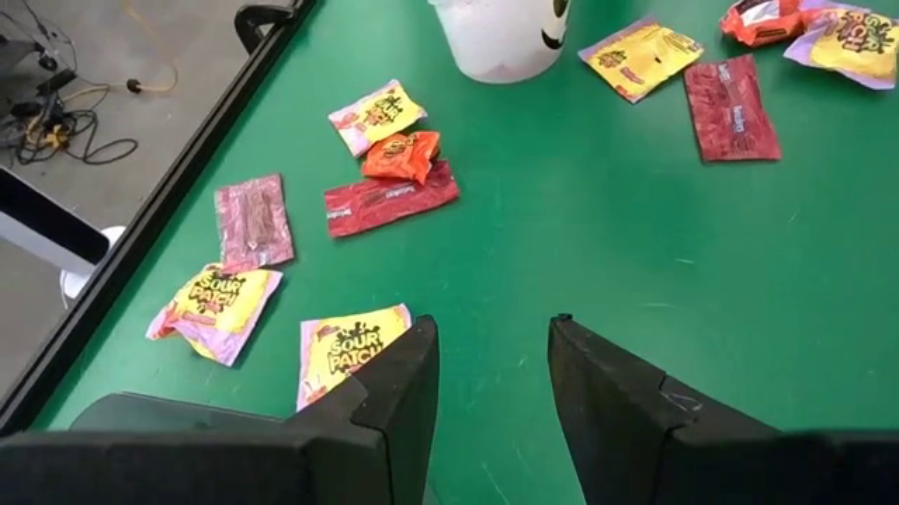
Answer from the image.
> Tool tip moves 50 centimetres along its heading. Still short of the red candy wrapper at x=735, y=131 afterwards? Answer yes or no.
no
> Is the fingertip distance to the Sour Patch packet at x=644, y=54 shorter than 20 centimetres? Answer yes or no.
no
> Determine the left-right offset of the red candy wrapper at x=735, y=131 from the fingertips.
right by 21 centimetres
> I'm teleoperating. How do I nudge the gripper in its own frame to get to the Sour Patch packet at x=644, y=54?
right by 16 centimetres, then up by 9 centimetres, then forward by 35 centimetres
